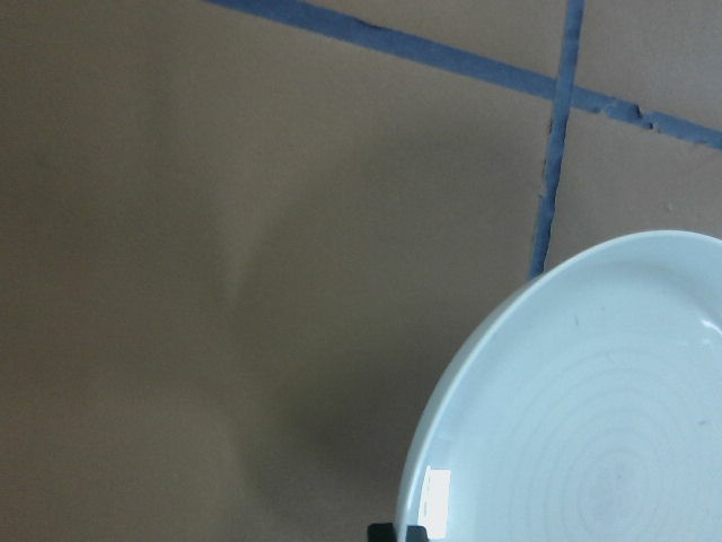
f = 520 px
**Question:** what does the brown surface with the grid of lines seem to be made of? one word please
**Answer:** ceramic

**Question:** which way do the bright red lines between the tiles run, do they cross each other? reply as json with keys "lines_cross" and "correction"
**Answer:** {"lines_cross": true, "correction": "the lines between the tiles are blue, not red"}

**Question:** What's the z-distance of the plate at [598, 418] from the camera? Answer in cm.
**Answer:** The camera is 19.1 cm from the plate at [598, 418].

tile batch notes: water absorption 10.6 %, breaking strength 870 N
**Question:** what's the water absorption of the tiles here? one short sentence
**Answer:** the tiles' water absorption is 10.6 %.

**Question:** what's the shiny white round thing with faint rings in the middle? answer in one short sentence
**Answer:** it looks like a plate or shallow bowl.

